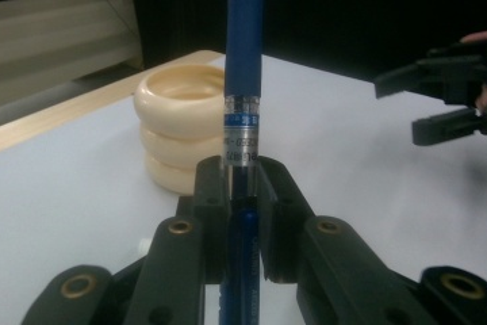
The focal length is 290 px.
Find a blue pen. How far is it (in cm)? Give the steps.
Position in the image: (242, 90)
Opposite edges: (223, 162), (256, 162)
Span in pixels = 256 - 223 = 33 px
True span: about 1.1 cm
Depth = focal length * true span / span in pixels = 290 * 1.1 / 33 = 9.7 cm
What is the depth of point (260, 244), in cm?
9.1
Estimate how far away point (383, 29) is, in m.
0.668
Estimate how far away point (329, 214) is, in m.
0.269
